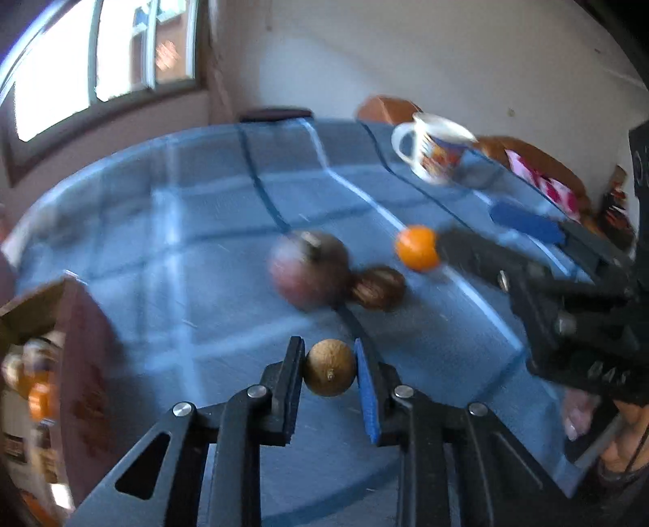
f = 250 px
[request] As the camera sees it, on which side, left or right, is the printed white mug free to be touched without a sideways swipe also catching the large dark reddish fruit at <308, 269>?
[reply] right
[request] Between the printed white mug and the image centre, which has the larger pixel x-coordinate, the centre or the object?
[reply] the object
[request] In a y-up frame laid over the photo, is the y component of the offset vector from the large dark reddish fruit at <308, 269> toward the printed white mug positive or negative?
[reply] positive
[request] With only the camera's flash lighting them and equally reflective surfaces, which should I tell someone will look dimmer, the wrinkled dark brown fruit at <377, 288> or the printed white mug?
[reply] the printed white mug
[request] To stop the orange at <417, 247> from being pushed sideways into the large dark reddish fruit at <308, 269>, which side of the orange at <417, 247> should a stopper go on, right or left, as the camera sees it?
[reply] left
